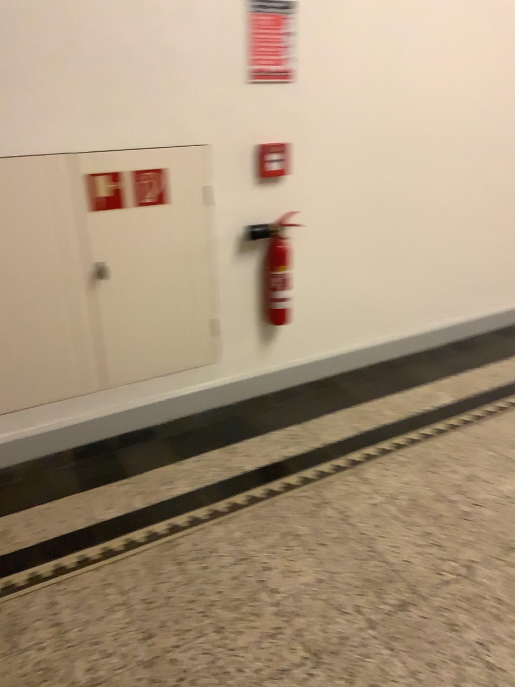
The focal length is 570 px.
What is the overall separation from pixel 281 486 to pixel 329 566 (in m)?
0.44

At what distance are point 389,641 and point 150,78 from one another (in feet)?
6.61

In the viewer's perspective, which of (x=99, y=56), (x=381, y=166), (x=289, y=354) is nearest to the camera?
(x=99, y=56)

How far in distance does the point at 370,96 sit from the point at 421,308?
1132 millimetres

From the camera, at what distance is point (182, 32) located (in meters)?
2.09

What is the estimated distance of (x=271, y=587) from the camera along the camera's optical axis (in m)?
1.78

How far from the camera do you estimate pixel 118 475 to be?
91.1 inches

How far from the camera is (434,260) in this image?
118 inches

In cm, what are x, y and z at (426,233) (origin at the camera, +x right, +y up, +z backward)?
(86, 52, -290)

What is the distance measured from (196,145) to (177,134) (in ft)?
0.28

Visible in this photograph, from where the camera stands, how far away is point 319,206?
2592 mm

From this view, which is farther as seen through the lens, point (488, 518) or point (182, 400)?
point (182, 400)

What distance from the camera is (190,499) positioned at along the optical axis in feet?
7.13

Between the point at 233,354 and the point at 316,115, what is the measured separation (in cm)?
111

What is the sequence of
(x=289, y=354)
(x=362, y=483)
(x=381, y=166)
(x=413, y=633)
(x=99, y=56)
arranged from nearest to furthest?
(x=413, y=633) → (x=99, y=56) → (x=362, y=483) → (x=381, y=166) → (x=289, y=354)

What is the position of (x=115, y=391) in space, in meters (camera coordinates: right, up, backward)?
(-0.62, -0.24, -2.51)

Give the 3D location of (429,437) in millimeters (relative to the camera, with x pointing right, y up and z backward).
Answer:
(763, -448, -2531)

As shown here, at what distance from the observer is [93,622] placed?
1.67m

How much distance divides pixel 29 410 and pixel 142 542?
79cm

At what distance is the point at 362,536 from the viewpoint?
198 centimetres

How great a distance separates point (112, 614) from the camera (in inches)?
66.8

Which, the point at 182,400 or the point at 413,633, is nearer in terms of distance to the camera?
the point at 413,633

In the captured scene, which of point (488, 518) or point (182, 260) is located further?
point (182, 260)
